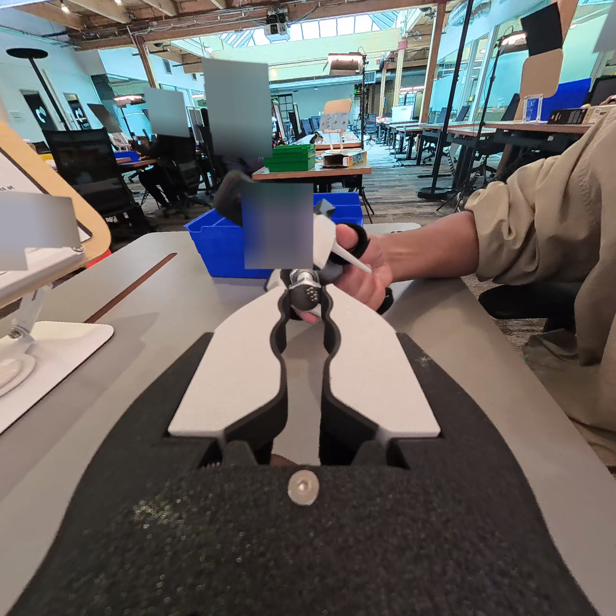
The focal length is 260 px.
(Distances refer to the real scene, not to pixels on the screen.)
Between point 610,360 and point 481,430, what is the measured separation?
1.188 ft

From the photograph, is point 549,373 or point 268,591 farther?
point 549,373

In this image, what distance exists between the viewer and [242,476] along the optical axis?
0.051m

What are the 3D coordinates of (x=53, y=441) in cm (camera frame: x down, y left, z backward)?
(12.6, 24.1, -24.5)

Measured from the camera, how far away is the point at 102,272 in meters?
0.551

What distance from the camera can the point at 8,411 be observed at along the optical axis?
0.271 m

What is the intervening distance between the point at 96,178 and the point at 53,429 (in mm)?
2819

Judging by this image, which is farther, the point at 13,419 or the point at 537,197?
the point at 537,197

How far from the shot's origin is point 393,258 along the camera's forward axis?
0.355 m

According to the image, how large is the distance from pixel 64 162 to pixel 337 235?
9.323 ft

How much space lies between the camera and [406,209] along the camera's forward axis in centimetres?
315.8

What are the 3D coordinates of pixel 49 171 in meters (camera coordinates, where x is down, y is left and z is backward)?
(-0.168, 0.318, -0.317)

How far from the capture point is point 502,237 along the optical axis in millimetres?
359

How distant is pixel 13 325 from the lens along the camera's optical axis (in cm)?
34.6

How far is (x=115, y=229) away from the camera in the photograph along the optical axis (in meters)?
2.721

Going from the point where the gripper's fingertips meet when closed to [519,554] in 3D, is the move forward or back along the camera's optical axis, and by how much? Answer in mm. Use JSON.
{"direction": "back", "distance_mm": 99}

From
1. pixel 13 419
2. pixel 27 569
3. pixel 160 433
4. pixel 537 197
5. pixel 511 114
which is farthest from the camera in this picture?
pixel 511 114

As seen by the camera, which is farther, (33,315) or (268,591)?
(33,315)

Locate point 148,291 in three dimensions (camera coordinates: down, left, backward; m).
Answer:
(-0.030, 0.291, -0.472)

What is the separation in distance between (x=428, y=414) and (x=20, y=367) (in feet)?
1.509

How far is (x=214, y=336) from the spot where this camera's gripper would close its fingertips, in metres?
0.063

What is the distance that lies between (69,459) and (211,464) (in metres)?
0.272

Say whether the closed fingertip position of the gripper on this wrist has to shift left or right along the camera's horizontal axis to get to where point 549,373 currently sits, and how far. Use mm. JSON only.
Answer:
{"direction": "right", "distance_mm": 353}

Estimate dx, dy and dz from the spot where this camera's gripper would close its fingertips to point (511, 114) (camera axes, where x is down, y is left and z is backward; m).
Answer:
(-2.415, -2.546, -3.087)

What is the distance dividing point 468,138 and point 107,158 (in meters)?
3.555

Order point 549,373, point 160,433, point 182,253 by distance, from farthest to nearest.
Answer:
1. point 182,253
2. point 549,373
3. point 160,433

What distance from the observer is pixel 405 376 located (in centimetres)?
7.7
